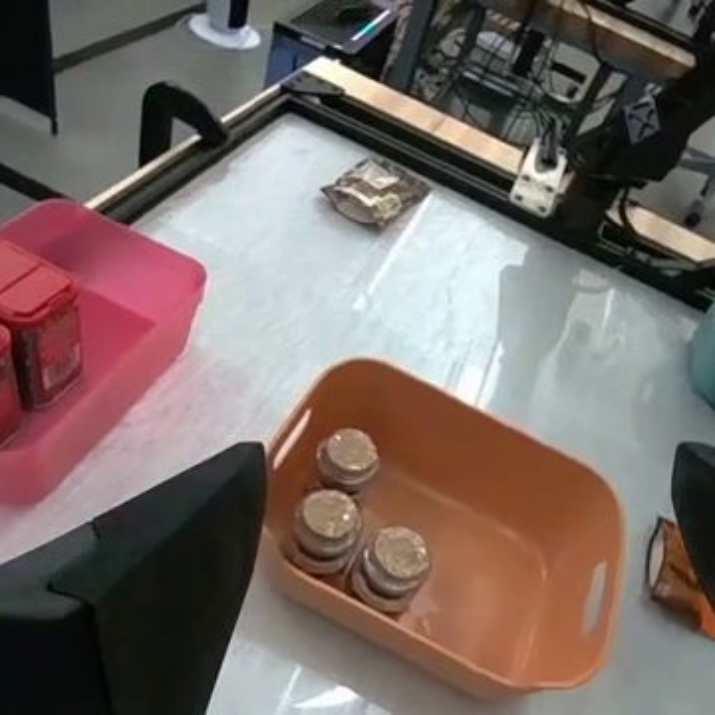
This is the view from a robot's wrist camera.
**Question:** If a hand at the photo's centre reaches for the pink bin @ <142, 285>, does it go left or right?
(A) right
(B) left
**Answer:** (B) left

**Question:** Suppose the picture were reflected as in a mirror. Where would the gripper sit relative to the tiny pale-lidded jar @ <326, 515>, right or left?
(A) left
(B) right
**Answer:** (A) left

